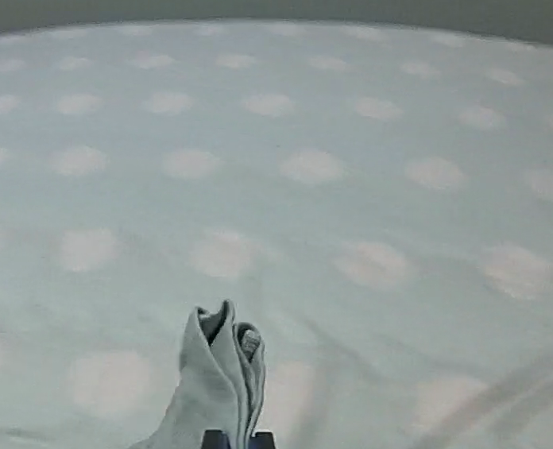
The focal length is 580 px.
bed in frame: Y.
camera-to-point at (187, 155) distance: 76.1 cm.
